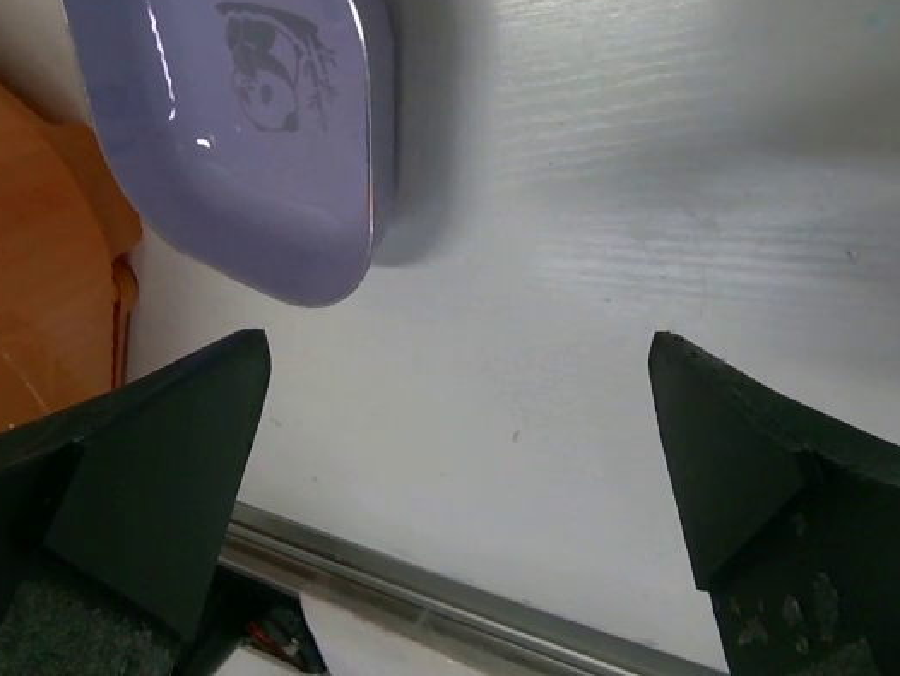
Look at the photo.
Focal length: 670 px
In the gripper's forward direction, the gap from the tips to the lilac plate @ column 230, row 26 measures 15 cm.
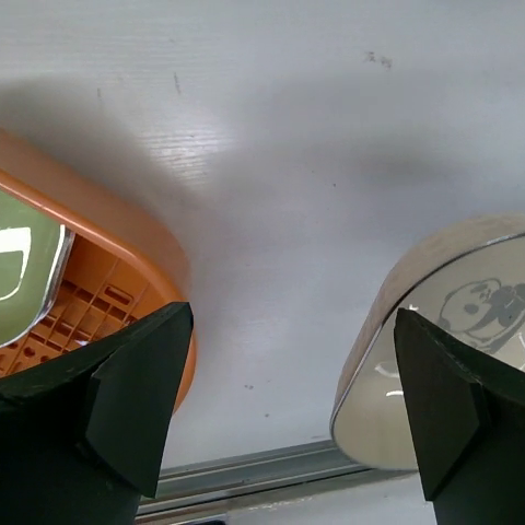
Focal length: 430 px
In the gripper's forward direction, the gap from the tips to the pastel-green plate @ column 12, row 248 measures 12 cm.
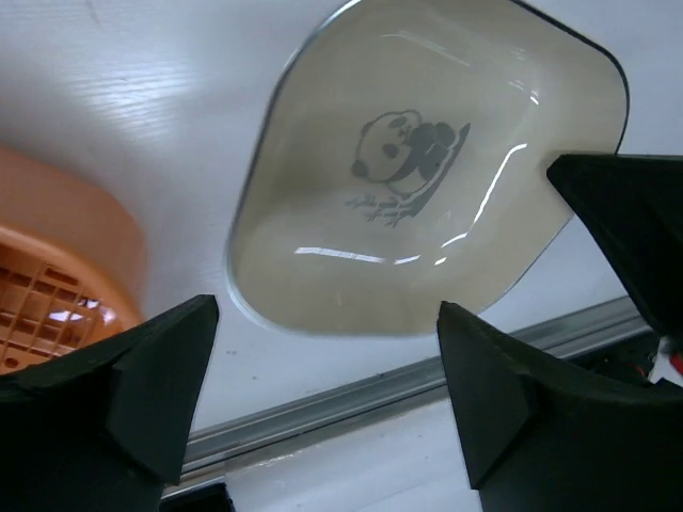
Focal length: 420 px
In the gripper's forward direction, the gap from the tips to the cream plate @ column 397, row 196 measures 6 cm.
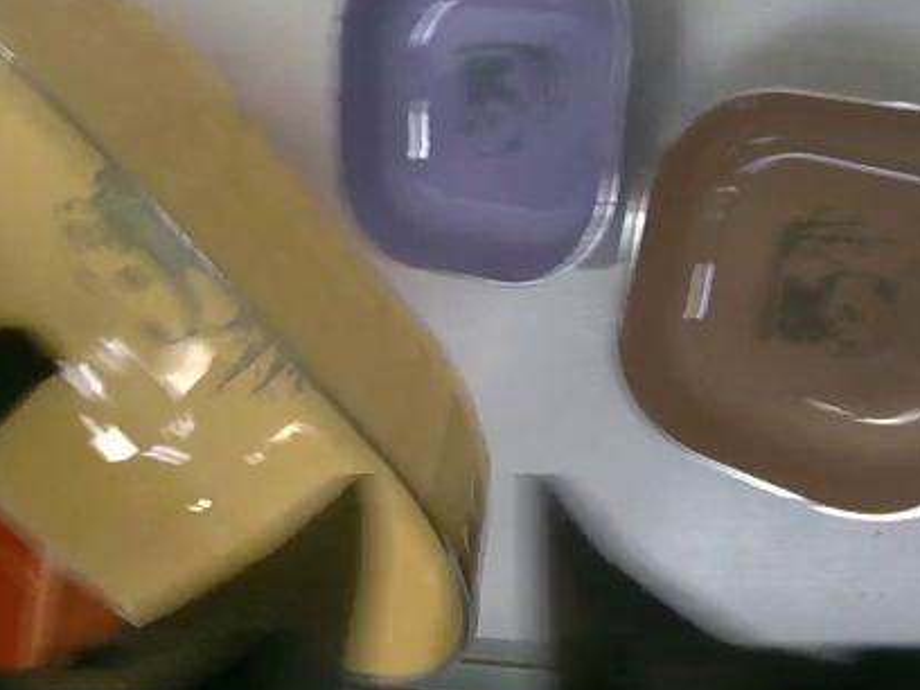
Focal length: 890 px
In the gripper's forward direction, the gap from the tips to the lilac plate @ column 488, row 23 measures 29 cm.
